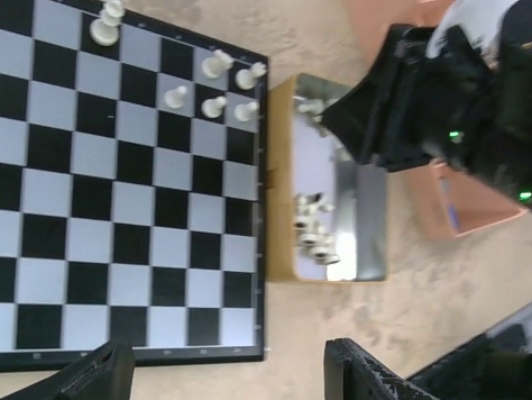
What's the range from the camera to the small cream pawn seen at [214, 105]? Roughly is fine.
=> ~41 centimeters.
The small cream pawn seen at [214, 105] sits on which side of the fingers, left or right?
=> Left.
